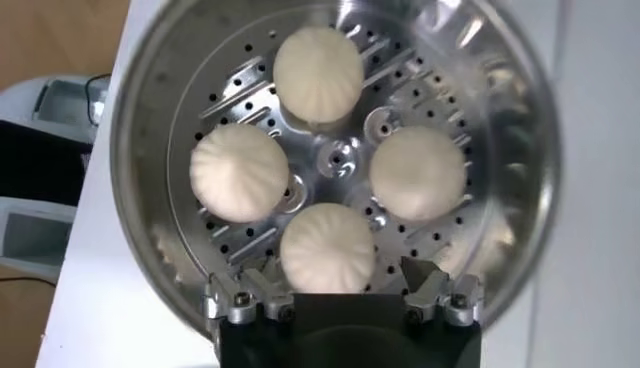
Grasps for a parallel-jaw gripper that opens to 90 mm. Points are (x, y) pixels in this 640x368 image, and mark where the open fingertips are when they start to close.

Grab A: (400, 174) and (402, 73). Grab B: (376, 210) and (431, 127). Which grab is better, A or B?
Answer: B

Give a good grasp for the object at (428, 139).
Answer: [[394, 123], [433, 227]]

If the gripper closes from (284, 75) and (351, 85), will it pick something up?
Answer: No

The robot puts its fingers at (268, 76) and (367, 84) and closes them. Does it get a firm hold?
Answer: Yes

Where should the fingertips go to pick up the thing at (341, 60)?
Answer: [[263, 80], [371, 82]]

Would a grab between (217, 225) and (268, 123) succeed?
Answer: Yes

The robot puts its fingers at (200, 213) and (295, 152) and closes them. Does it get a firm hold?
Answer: Yes

